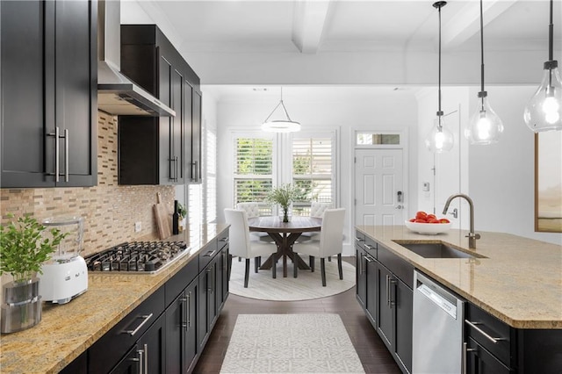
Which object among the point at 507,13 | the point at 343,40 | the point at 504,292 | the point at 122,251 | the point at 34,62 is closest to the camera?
the point at 34,62

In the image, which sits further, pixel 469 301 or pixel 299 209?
pixel 299 209

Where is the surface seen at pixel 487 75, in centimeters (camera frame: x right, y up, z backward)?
(232, 126, -387)

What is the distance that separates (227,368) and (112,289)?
138 cm

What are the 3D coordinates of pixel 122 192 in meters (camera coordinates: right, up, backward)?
(-1.18, -0.04, -2.56)

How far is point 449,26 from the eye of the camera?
3.49m

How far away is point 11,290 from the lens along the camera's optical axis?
1049mm

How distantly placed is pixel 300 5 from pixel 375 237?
2.07 m

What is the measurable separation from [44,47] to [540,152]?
5.22m

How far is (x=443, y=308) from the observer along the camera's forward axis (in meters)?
1.65

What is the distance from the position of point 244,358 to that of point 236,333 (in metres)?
0.46

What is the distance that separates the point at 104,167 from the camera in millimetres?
2320

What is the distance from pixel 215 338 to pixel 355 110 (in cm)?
470

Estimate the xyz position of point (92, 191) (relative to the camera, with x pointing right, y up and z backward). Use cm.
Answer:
(-119, -3, -218)

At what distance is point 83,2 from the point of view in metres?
1.43

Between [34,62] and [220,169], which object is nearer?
[34,62]

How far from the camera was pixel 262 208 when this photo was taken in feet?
20.1

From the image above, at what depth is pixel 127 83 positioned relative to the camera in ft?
5.39

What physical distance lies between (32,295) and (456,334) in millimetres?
1677

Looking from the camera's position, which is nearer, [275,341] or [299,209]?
[275,341]

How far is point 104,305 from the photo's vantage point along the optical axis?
1.33 m

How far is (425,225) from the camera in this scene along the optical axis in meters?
2.97

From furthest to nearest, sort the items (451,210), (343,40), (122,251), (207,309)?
(451,210)
(343,40)
(207,309)
(122,251)
